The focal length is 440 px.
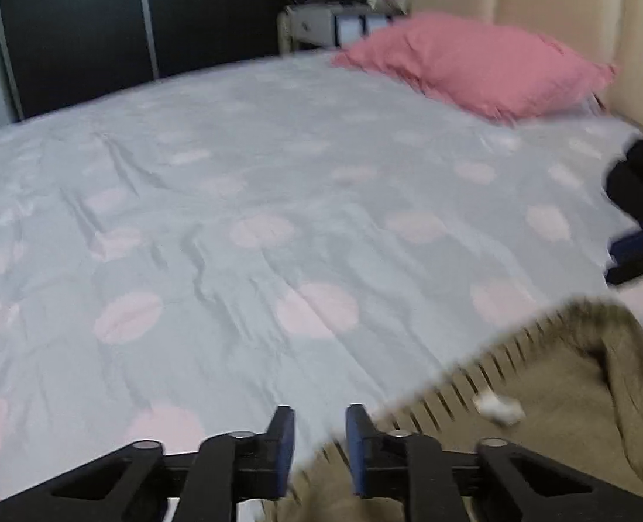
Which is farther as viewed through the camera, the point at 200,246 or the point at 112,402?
the point at 200,246

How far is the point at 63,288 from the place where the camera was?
42.2cm

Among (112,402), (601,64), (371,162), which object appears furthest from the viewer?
(601,64)

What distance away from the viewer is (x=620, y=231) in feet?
1.58

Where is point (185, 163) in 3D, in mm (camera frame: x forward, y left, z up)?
(644, 207, 153)

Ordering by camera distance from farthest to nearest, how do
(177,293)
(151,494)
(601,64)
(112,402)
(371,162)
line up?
(601,64) > (371,162) > (177,293) > (112,402) > (151,494)

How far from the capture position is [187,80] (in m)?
1.11

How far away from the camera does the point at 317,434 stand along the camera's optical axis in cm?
27.6

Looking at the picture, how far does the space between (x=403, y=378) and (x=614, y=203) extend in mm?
452

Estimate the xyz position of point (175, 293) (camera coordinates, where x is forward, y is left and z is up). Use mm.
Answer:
(403, 139, -29)

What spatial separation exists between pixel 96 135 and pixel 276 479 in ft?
3.01

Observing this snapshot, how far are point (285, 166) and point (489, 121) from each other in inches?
16.81

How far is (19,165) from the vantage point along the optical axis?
75.7cm

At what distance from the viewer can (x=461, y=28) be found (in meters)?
0.94

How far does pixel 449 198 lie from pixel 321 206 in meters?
0.16

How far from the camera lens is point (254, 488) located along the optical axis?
0.298ft

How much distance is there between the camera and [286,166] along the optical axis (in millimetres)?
613

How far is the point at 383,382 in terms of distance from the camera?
318 millimetres

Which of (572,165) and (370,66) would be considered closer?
(572,165)

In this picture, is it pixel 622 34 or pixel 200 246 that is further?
pixel 622 34

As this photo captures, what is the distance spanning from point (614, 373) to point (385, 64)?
0.97 m

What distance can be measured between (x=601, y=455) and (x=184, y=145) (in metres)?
0.71

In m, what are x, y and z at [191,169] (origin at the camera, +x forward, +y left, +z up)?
(0.624, 0.192, 0.138)
